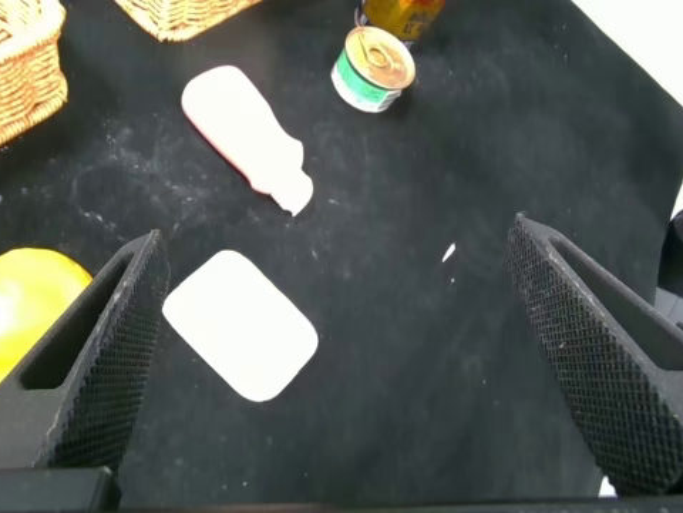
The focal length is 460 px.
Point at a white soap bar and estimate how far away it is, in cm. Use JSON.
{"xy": [231, 314], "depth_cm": 27.9}
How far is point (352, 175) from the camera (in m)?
0.371
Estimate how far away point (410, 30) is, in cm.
43.2
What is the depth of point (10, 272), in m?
0.199
